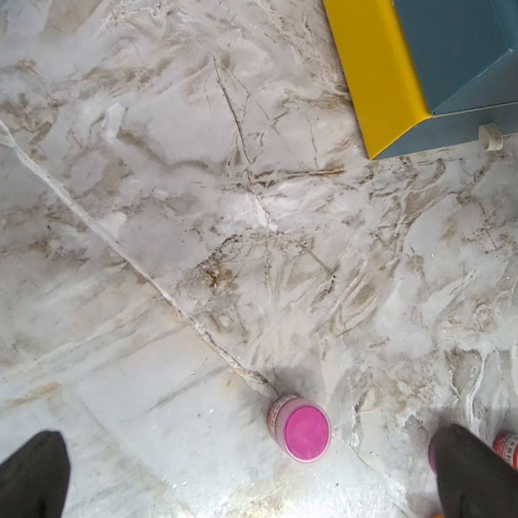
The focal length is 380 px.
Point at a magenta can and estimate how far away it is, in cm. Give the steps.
Pixel: (299, 428)
Edges: (281, 446), (320, 407)
Span in the image = sqrt((320 - 281)^2 + (446 - 407)^2) = 55 px
Real span ≈ 3.3 cm
Distance = focal length * real span / span in the image = 380 * 3.3 / 55 = 22.8 cm
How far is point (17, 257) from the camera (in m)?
0.250
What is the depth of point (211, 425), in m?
0.256
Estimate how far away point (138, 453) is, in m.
0.243
